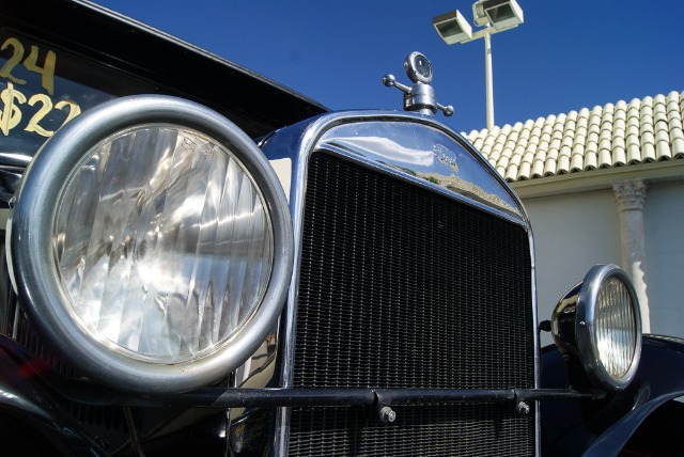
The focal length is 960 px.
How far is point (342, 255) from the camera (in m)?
1.164
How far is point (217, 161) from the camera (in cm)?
102.0
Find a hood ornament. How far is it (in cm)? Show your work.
Pixel: (419, 88)
Edge pixels: (404, 61), (434, 114)
Size in pixels = sqrt((434 - 404)**2 + (114 - 61)**2) = 61 px
Real size ~ 9.4 cm
Distance = focal length * real size / size in pixels = 960 * 9.4 / 61 = 147.9 cm
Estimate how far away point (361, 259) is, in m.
1.180
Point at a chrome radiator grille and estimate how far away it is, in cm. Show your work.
Pixel: (409, 315)
Edge pixels: (358, 166), (454, 454)
Size in pixels = sqrt((454 - 358)**2 + (454 - 166)**2) = 304 px
Real size ~ 38.8 cm
Distance = focal length * real size / size in pixels = 960 * 38.8 / 304 = 122.5 cm
